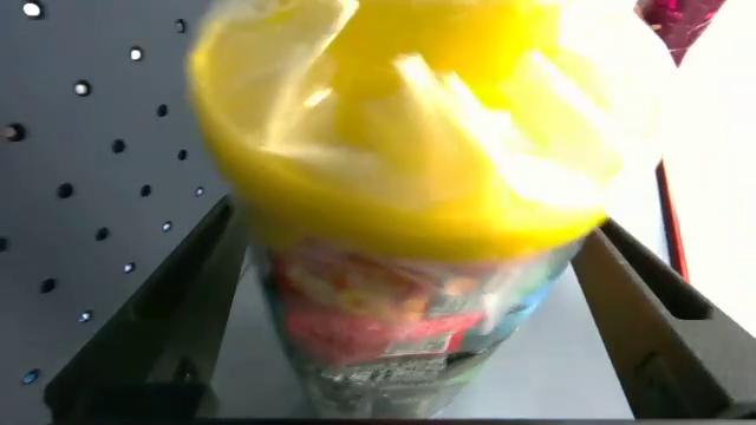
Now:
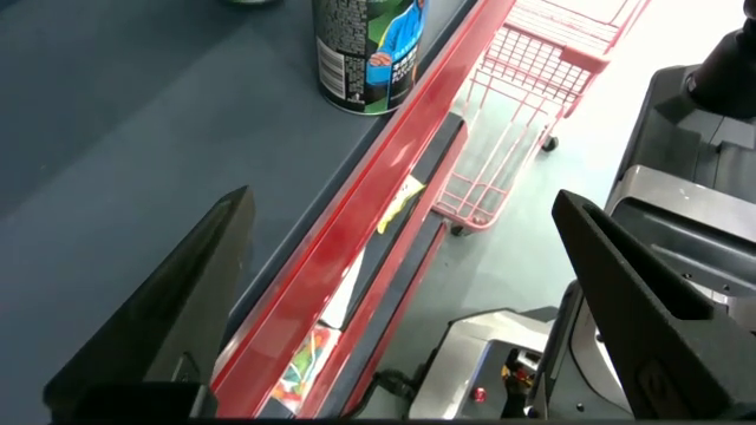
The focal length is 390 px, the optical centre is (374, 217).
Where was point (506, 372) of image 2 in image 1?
out of view
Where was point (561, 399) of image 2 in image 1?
out of view
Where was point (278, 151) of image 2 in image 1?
out of view
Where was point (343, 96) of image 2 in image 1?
out of view
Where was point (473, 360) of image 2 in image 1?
out of view
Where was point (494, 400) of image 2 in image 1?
out of view
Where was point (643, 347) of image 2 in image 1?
on the gripper
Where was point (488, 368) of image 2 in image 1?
out of view
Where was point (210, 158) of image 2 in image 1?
out of view
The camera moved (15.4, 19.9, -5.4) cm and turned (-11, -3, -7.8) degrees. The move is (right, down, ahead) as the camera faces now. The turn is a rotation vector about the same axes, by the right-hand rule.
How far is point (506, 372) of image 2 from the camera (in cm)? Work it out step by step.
Match in image 1: out of view, so can't triangulate
Estimated depth ~ 88.8 cm
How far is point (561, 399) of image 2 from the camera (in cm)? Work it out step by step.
Match in image 1: out of view, so can't triangulate
Estimated depth ~ 32.9 cm
